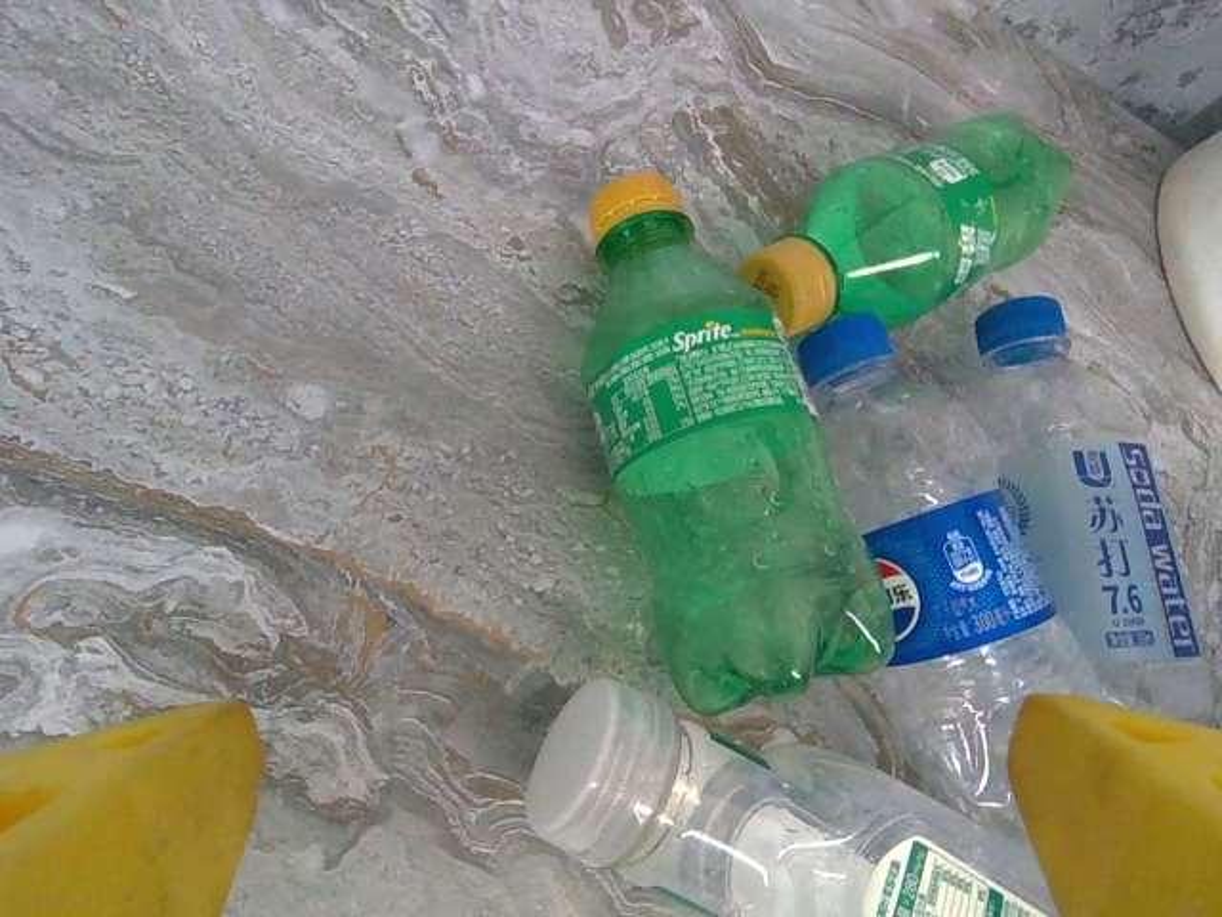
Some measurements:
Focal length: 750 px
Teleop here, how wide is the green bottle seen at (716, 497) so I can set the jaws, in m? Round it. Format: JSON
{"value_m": 0.06}

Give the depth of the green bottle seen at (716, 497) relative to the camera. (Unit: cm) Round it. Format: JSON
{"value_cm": 19}

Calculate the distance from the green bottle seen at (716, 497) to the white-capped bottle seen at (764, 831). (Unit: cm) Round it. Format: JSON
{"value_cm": 8}

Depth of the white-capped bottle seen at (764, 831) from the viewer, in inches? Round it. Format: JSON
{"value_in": 7}

